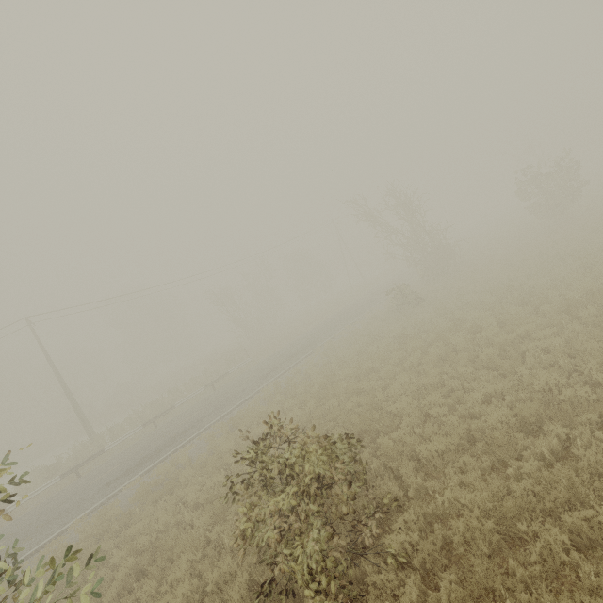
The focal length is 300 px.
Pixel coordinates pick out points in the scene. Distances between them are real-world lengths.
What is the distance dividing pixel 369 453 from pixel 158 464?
11353 millimetres

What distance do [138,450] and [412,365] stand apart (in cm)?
1662

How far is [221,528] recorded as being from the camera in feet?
26.6

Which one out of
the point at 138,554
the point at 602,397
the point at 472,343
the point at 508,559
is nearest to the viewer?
the point at 508,559

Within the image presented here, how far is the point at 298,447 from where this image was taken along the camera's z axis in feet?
17.8

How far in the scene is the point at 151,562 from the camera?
8.34m

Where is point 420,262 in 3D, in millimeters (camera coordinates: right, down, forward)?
(10031, -3291, 25375)

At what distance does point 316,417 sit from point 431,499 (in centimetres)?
543

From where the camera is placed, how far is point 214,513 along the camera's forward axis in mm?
8656

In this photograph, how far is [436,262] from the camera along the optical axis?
25.6 metres

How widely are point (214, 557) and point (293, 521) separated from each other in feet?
14.3

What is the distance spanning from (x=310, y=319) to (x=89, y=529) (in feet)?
94.0

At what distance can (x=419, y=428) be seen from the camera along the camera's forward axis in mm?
8750

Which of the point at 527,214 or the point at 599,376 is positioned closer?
the point at 599,376

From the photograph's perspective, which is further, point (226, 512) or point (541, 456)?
point (226, 512)

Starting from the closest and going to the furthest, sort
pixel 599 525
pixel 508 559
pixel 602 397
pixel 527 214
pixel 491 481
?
1. pixel 599 525
2. pixel 508 559
3. pixel 491 481
4. pixel 602 397
5. pixel 527 214

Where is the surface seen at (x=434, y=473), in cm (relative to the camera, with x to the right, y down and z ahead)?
(310, 399, 700)

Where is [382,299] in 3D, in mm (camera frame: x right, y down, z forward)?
(7945, -230, 29391)

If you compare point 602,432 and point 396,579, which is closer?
point 396,579

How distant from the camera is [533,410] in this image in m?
6.75
